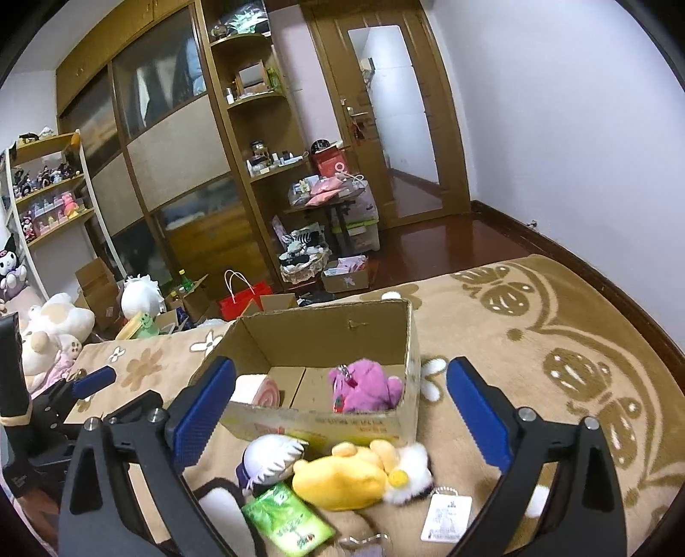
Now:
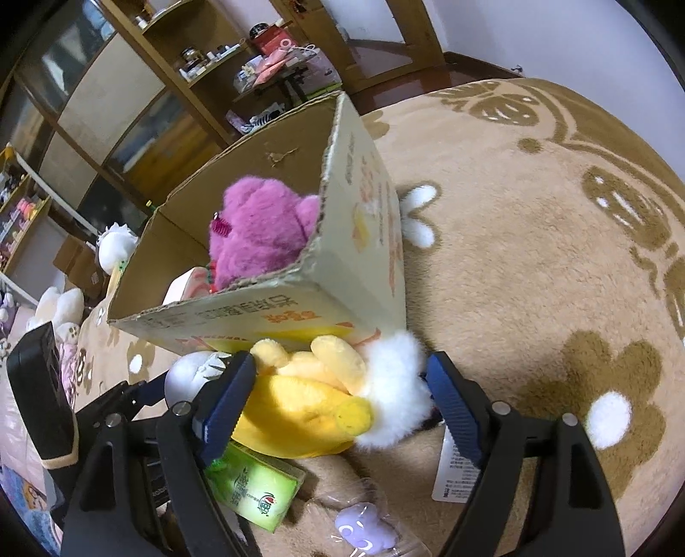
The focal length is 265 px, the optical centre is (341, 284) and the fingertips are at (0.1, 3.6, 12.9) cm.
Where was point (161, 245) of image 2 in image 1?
[237, 347]
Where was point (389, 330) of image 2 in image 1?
[411, 442]
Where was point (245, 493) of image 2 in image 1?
[293, 530]
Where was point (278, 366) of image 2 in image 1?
[352, 454]
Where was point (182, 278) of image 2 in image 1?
[255, 380]
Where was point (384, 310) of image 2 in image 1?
[411, 432]
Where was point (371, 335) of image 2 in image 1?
[404, 444]
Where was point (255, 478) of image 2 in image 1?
[307, 522]
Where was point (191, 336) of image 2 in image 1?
[278, 426]
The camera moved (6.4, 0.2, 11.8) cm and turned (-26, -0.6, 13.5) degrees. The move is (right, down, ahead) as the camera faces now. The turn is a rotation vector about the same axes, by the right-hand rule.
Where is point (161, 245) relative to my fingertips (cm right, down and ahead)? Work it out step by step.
In image 1: (237, 347)
Lens distortion: too large to triangulate
Estimated depth ~ 24.3 cm
Right of the camera ~ -20.1 cm
Down from the camera ~ -4.3 cm
From the fingertips = (right, down, depth) - fingertips = (-20.1, -4.3, 24.3) - (0.1, 3.6, 12.9) = (-20.2, -7.9, 11.4) cm
Between the fingers? no
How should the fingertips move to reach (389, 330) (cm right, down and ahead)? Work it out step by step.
In image 1: (411, 442)
Lens distortion: too large to triangulate
Estimated depth ~ 12.8 cm
Right of the camera = (x - centre x) * depth / focal length = (389 - 341) * 12.8 / 265 = 2.3 cm
Down from the camera = (y - centre y) * depth / focal length = (330 - 284) * 12.8 / 265 = 2.2 cm
From the fingertips = (right, down, depth) - fingertips = (2.3, 2.2, 12.8) - (0.1, 3.6, 12.9) = (2.2, -1.4, -0.1) cm
Between the fingers? maybe
